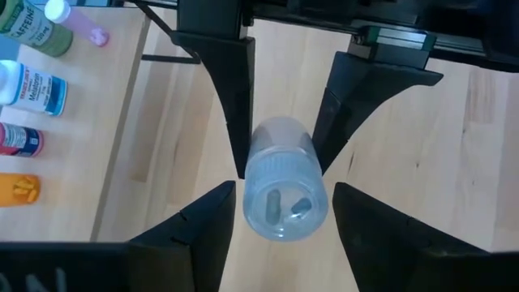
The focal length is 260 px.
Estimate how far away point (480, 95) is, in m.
0.36
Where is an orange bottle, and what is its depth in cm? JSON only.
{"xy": [19, 185], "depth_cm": 31.2}
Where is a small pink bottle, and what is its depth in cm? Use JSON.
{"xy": [62, 15], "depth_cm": 28.1}
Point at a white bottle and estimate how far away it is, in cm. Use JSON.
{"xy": [33, 90], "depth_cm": 30.0}
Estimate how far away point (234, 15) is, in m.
0.10
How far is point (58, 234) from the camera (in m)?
0.31
